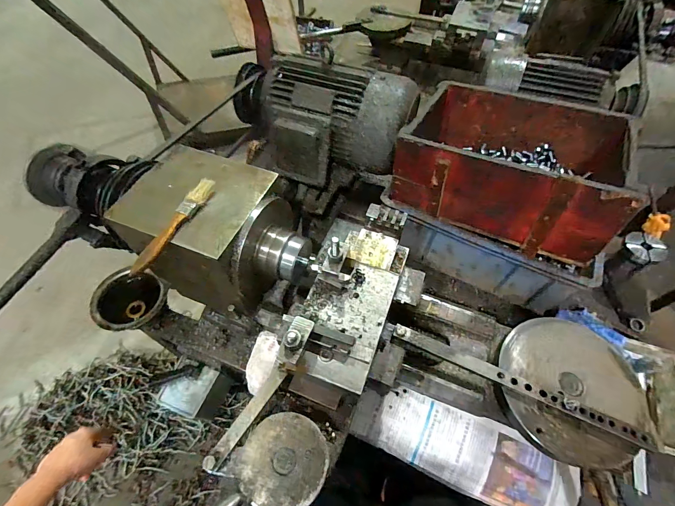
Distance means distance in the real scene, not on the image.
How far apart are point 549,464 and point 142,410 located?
119.3 cm

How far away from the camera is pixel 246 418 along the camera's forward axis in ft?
1.32

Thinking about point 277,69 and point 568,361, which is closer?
point 568,361

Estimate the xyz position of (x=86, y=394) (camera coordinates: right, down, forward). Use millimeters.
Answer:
(-870, 490, 1129)

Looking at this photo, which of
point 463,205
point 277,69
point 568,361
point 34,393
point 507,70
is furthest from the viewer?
point 34,393

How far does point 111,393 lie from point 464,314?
3.924 feet

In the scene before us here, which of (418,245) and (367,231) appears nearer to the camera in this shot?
(367,231)

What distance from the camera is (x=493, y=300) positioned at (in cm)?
68.3

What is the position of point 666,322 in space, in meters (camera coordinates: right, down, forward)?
(1.371, 0.291, 1.361)

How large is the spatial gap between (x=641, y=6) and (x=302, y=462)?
1338 millimetres

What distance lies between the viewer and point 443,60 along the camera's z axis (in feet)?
3.43

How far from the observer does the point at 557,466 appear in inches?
19.31

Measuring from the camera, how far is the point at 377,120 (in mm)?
608

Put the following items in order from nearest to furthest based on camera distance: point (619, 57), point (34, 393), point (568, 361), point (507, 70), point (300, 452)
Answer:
point (300, 452) < point (568, 361) < point (507, 70) < point (619, 57) < point (34, 393)

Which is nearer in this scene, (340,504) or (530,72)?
(340,504)

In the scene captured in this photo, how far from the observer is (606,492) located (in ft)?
1.29

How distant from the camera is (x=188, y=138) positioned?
5.977 ft

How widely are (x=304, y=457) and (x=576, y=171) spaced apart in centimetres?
72.7

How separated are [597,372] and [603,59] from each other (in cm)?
99.9

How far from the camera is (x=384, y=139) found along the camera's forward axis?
0.62 m

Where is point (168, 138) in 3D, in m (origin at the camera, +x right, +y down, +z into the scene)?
(-0.922, -0.627, 1.776)

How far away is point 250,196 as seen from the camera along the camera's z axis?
0.44 metres

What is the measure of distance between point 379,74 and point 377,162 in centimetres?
16.4
